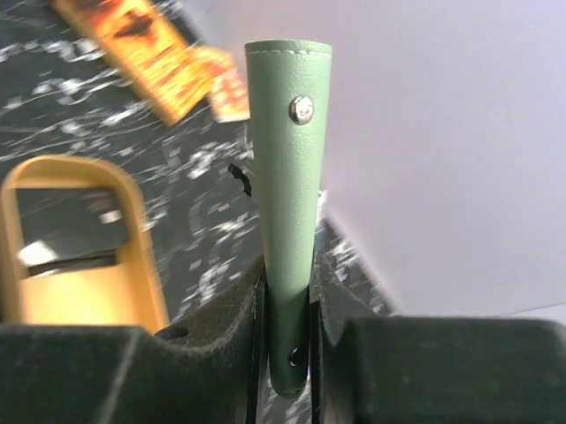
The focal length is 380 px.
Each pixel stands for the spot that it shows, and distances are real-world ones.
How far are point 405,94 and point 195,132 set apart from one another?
12.15 inches

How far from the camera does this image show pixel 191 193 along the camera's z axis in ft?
1.554

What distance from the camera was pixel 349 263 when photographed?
709 mm

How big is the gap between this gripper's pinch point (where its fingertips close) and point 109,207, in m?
0.259

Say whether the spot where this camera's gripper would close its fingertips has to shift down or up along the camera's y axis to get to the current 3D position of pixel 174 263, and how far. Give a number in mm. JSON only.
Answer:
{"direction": "down", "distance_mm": 36}

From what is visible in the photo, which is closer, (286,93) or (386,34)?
(286,93)

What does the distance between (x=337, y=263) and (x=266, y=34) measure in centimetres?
39.1

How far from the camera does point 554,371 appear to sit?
0.094ft

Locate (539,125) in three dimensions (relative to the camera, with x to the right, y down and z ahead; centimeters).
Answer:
(36.5, -12.3, 51.9)

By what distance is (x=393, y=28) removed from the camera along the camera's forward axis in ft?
1.700

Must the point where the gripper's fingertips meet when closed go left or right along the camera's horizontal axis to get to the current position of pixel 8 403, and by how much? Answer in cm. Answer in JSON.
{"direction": "left", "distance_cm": 2.4}

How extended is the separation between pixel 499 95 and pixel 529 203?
0.189 m

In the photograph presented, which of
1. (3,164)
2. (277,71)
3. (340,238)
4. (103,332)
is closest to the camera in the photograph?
(103,332)

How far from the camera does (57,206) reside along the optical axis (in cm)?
32.0

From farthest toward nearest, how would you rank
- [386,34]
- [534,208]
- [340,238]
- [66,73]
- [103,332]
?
[340,238]
[534,208]
[386,34]
[66,73]
[103,332]

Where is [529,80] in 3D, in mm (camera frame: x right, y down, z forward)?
(333, -178, 493)

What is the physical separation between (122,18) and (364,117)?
0.355m

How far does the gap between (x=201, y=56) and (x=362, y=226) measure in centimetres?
39.9

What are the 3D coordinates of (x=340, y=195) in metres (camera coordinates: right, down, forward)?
(0.107, -0.030, 0.697)

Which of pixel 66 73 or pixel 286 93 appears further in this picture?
pixel 66 73

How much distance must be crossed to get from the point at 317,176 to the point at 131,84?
1.392 feet

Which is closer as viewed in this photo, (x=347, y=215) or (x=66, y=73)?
(x=66, y=73)

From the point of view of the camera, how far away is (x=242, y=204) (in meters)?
0.538

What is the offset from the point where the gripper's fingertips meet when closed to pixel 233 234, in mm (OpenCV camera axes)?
(-66, 10, 355)

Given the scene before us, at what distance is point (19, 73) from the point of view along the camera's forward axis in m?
0.366

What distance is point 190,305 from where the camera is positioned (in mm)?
417

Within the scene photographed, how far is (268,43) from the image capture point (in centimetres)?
8.7
